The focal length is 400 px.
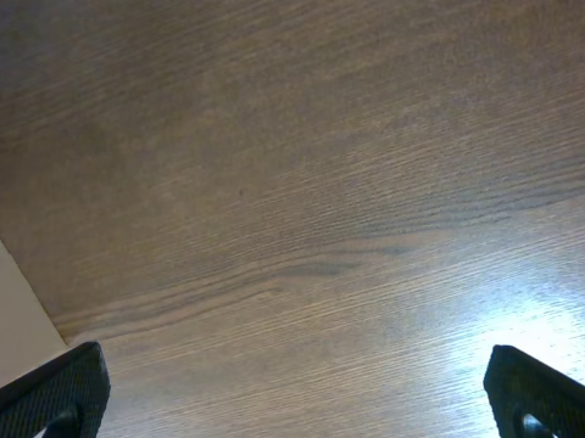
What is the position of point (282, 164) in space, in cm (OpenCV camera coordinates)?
(-0.7, -3.9, 28.8)

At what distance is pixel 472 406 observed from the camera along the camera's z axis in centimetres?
29.4

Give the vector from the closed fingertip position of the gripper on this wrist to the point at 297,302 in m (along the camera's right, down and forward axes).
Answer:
(0.003, 0.028, 0.203)

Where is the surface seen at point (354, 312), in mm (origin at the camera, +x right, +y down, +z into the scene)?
(46, 70, 295)

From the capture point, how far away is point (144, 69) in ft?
0.95

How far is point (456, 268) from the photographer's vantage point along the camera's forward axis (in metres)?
0.28

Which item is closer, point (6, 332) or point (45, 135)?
point (6, 332)

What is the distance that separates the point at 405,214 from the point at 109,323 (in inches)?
9.63

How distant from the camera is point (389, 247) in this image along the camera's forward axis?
0.29 meters

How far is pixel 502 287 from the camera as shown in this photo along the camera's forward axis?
0.924 ft

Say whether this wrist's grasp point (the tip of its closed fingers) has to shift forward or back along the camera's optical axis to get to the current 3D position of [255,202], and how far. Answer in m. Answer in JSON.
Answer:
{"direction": "forward", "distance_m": 0.198}

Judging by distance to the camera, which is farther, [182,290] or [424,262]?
[182,290]

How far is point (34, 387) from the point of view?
7.1cm

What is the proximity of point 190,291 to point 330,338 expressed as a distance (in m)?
0.11

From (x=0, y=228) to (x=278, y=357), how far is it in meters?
0.24

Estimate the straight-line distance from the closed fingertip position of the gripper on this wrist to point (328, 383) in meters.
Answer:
0.23

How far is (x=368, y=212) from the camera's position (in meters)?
0.29

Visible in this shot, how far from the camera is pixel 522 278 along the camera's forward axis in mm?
280

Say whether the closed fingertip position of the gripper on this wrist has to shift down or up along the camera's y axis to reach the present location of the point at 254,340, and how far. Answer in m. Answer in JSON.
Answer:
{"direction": "down", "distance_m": 0.059}

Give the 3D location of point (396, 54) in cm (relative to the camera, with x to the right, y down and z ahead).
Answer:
(7.3, -11.5, 27.2)

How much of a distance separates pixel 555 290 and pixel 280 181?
0.21 meters

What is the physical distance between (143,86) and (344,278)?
20.5 centimetres

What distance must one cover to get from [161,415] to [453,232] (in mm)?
270

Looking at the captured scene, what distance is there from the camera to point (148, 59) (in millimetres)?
290
